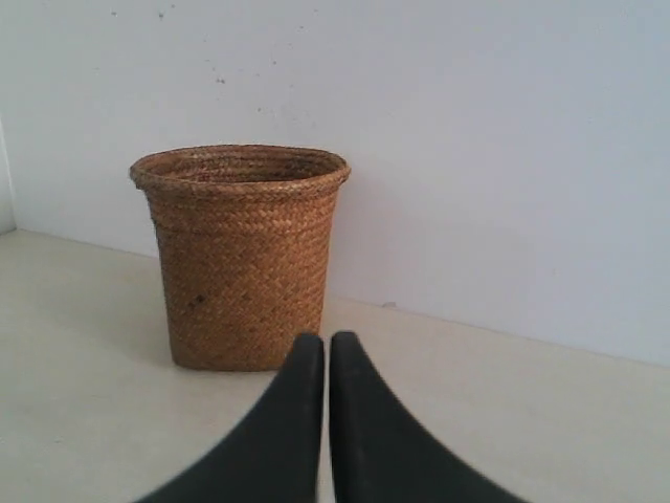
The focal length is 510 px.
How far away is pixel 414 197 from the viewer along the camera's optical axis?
0.698 metres

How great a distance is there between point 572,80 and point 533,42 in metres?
0.060

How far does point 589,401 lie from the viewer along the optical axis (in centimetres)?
56.9

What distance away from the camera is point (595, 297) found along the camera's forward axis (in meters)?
0.643

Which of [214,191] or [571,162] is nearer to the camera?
[214,191]

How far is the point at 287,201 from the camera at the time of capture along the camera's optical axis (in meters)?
0.536

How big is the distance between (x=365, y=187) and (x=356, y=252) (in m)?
0.103

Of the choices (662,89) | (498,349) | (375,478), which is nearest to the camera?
(375,478)

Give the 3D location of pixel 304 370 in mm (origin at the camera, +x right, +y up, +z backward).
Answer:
(-5, -26, -96)

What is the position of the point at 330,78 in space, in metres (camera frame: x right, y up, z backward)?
(-0.003, 0.201, -0.692)

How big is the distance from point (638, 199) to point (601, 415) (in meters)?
0.240

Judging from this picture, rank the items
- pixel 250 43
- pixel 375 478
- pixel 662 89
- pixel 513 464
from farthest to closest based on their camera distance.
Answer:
pixel 250 43, pixel 662 89, pixel 513 464, pixel 375 478

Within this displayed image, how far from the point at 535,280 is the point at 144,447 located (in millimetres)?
493

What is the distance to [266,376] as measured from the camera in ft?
1.990

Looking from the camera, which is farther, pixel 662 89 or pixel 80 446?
pixel 662 89

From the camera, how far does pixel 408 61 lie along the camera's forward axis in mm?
641

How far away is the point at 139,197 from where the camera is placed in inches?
36.10

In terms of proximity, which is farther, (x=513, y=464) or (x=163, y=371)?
(x=163, y=371)

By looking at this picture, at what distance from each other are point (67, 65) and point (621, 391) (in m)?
0.948

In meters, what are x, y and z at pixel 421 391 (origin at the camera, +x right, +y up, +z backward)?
(0.100, -0.184, -0.585)

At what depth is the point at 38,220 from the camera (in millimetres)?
1060

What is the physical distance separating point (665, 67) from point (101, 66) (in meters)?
0.796

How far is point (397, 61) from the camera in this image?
64.6cm
